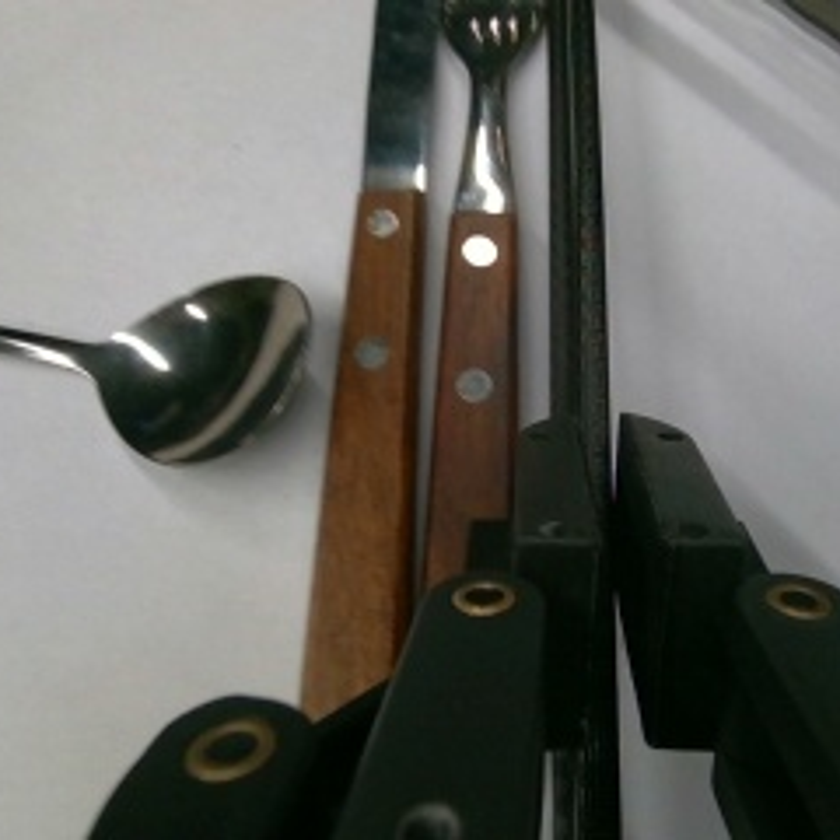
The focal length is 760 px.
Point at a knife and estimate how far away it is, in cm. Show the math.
Position in the image: (365, 540)
Endpoints: (341, 355), (418, 364)
Span in the image = √((418 − 341)² + (364 − 355)²) = 78 px
Real span ≈ 1.3 cm
Distance = focal length × real span ÷ span in the image = 760 × 1.3 ÷ 78 = 12.7 cm
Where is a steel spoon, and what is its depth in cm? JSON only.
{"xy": [194, 372], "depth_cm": 12.5}
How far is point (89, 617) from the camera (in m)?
0.12
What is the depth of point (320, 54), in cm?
16.9
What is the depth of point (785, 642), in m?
0.06
